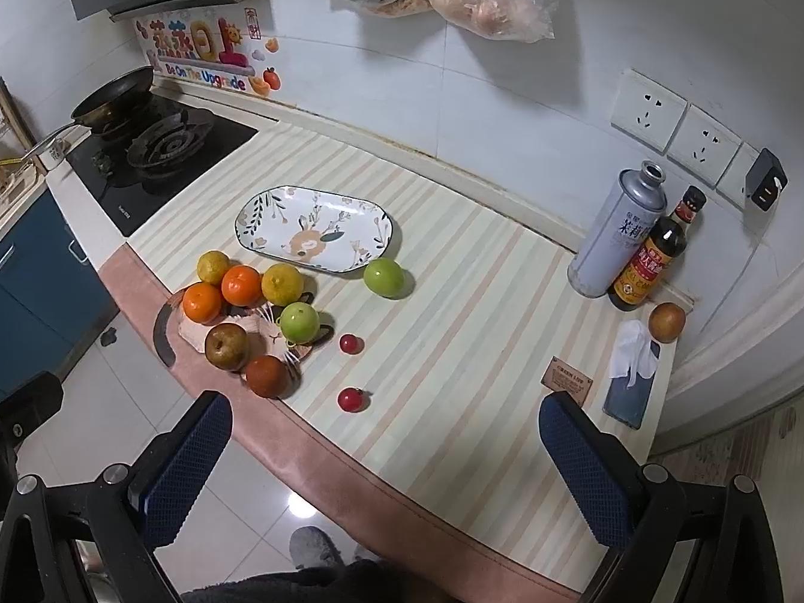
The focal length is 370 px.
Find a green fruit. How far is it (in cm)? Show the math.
Pixel: (299, 323)
Opposite edges: (278, 323), (319, 323)
Size in the image = 319 - 278 = 41 px
Physical size ≈ 5.5 cm
Distance from the camera = focal length * physical size / size in the image = 370 * 5.5 / 41 = 49.6 cm
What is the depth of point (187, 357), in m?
0.50
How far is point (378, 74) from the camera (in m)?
0.58
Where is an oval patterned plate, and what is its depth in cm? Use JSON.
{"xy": [332, 233], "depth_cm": 60.8}
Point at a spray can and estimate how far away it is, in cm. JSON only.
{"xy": [635, 200], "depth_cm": 37.8}
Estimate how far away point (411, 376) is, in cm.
48.3
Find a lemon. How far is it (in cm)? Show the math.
Pixel: (282, 284)
Opposite edges: (261, 285), (303, 285)
Size in the image = 303 - 261 = 42 px
Physical size ≈ 6.0 cm
Distance from the camera = focal length * physical size / size in the image = 370 * 6.0 / 42 = 52.9 cm
